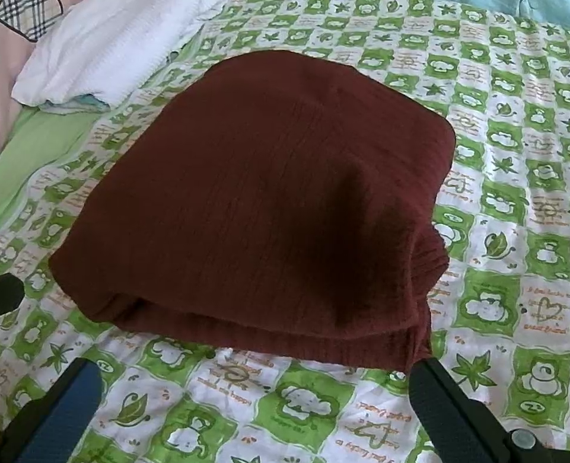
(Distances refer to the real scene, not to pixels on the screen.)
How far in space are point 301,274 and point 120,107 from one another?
0.409 m

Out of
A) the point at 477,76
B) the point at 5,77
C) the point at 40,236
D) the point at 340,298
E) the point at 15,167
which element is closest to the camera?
the point at 340,298

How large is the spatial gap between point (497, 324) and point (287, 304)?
127 mm

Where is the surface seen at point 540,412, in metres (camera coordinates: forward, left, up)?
(0.135, -0.133, -0.088)

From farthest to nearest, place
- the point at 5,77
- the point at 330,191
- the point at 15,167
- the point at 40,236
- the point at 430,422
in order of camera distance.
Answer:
the point at 5,77 → the point at 15,167 → the point at 40,236 → the point at 330,191 → the point at 430,422

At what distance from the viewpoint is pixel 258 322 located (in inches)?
6.56

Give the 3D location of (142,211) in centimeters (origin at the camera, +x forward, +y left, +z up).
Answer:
(18.7, 7.7, 1.1)

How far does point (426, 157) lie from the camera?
212mm

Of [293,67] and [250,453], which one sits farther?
[293,67]

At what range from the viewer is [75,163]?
378 millimetres

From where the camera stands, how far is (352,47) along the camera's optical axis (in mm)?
420

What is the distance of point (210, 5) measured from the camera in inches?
21.25

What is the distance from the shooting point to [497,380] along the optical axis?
160mm

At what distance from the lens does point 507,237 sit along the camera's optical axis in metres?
0.222

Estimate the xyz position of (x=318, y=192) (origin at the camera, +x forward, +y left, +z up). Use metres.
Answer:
(0.179, -0.016, 0.019)

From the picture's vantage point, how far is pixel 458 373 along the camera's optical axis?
6.71 inches

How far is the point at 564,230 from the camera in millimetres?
208

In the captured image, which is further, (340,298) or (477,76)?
(477,76)

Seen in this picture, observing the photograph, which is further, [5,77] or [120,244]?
[5,77]

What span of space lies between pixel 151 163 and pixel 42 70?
527 millimetres

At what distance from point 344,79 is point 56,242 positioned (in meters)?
0.287

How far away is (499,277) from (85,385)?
0.226m

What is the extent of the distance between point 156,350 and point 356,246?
13.5 centimetres
